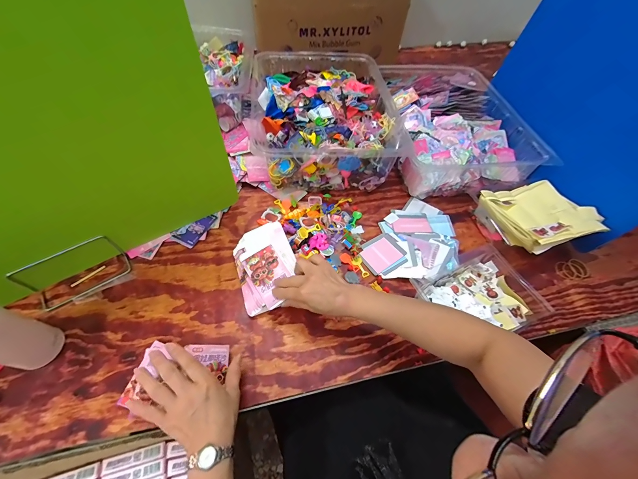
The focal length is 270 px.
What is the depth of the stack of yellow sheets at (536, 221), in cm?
58.5
